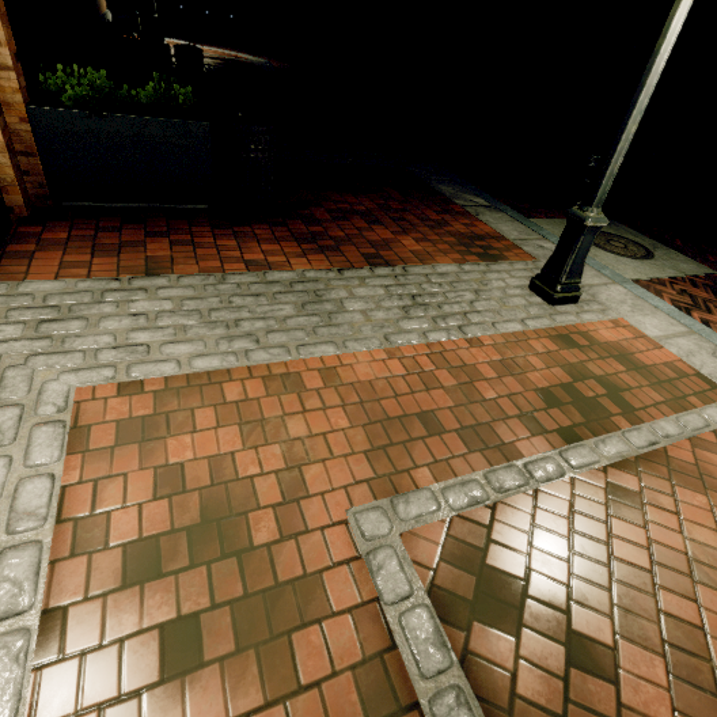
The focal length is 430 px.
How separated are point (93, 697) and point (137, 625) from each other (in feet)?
0.71

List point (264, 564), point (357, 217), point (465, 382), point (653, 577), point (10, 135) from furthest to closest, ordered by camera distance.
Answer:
1. point (357, 217)
2. point (10, 135)
3. point (465, 382)
4. point (653, 577)
5. point (264, 564)

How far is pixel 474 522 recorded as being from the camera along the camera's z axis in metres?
2.15

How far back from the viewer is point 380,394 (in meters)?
2.81

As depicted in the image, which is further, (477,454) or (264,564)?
(477,454)

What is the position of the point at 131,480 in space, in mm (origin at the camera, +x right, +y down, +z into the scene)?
(-1055, 564, 2131)

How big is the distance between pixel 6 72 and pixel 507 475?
4.95 meters

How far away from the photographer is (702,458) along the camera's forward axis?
2693mm

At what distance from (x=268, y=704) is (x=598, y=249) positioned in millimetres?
6456

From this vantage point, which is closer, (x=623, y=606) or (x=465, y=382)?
(x=623, y=606)

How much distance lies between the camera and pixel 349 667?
1.63 meters

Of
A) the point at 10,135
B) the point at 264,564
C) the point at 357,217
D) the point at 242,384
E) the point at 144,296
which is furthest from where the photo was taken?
the point at 357,217

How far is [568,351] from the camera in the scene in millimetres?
3516

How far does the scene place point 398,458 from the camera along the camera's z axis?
241 cm

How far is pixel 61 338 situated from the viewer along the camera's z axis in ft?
9.30

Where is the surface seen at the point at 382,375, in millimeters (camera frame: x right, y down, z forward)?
(172, 110, 2960)

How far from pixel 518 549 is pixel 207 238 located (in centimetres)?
378

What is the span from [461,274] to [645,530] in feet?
9.28

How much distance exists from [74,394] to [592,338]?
3.87m

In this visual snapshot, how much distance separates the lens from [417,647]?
1.67m

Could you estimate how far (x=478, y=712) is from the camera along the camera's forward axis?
5.00ft

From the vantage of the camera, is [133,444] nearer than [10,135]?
Yes

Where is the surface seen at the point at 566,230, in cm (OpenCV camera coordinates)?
(194, -120, 387)
